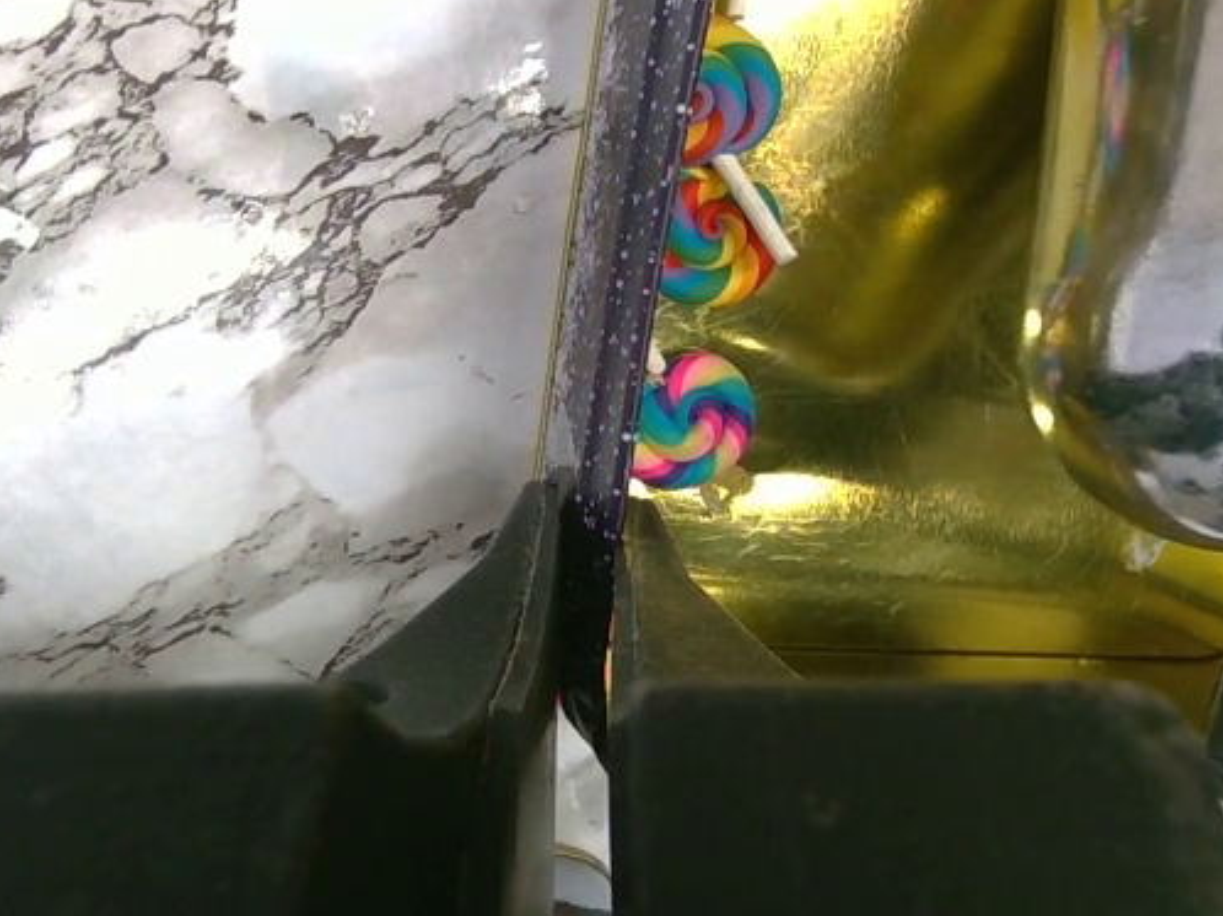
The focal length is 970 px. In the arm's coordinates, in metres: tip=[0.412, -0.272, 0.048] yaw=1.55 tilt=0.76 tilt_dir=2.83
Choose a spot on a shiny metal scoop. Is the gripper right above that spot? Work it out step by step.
Shiny metal scoop: at (1202, 372)
Where the gripper would land: (576, 480)
Offset right in the picture: about 0.062 m
Offset up in the picture: about 0.027 m
Picture right, in the arm's axes = (cos(yaw), sin(yaw)) = (cos(1.55), sin(1.55)) = (0.021, 1.000)
Picture up, in the arm's axes = (-sin(yaw), cos(yaw)) = (-1.000, 0.021)
Move = offset right * picture right + offset up * picture up = 0.062 * (0.021, 1.000) + 0.027 * (-1.000, 0.021) = (-0.026, 0.063) m
New position = tip + move = (0.412, -0.272) + (-0.026, 0.063) = (0.386, -0.209) m
Length of the move = sqrt((-0.026)^2 + 0.063^2) = 0.068 m
Lined up (within 0.02 m)? 0.068 >= 0.02, so no
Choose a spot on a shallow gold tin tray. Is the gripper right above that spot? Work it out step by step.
Shallow gold tin tray: at (902, 531)
Where the gripper would land: (576, 480)
Offset right in the picture: about 0.065 m
Offset up in the picture: about -0.015 m
Picture right, in the arm's axes = (cos(yaw), sin(yaw)) = (cos(1.55), sin(1.55)) = (0.021, 1.000)
Picture up, in the arm's axes = (-sin(yaw), cos(yaw)) = (-1.000, 0.021)
Move = offset right * picture right + offset up * picture up = 0.065 * (0.021, 1.000) + (-0.015) * (-1.000, 0.021) = (0.016, 0.065) m
New position = tip + move = (0.412, -0.272) + (0.016, 0.065) = (0.428, -0.207) m
Length of the move = sqrt(0.016^2 + 0.065^2) = 0.067 m
Lined up (within 0.02 m)? 0.067 >= 0.02, so no
